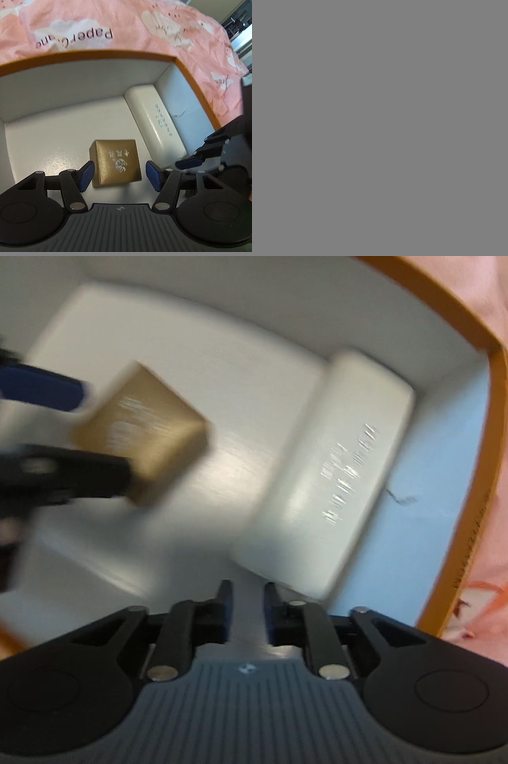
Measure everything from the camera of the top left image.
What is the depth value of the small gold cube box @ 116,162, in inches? 5.8
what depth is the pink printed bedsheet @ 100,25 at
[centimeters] 20.2
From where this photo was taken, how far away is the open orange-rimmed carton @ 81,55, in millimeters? 128
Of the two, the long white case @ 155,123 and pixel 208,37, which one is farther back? pixel 208,37
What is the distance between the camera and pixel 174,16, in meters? 0.346
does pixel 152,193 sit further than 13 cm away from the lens yes
